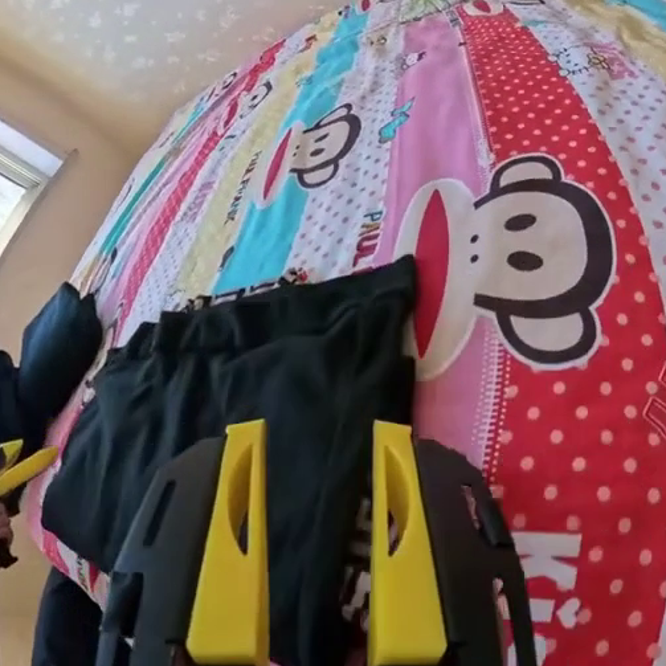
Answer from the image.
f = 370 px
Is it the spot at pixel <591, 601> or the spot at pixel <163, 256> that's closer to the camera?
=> the spot at pixel <591, 601>
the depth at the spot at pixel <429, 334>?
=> 0.240 m
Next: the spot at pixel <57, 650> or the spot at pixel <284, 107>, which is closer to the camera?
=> the spot at pixel <57, 650>
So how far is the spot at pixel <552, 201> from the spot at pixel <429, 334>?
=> 0.138 m
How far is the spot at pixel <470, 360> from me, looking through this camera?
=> 0.213 m
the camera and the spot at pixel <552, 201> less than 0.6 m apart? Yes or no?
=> yes
